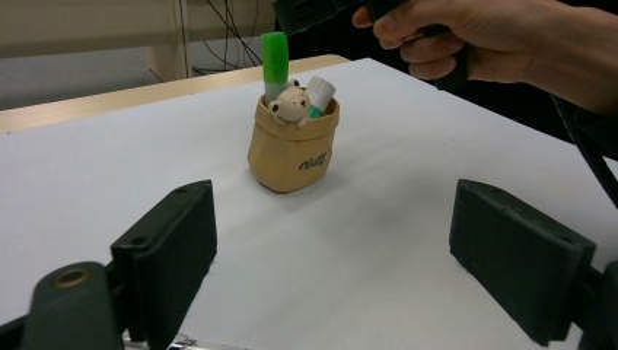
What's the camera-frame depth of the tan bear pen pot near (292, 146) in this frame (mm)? 272 millimetres.
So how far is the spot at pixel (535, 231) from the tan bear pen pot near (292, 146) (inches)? 8.5 inches.
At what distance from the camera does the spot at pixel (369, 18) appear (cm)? 24.9 centimetres.
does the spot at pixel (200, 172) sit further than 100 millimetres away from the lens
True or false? True.
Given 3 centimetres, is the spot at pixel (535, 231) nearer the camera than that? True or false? False.
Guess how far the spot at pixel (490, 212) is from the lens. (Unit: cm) 8.1 centimetres.
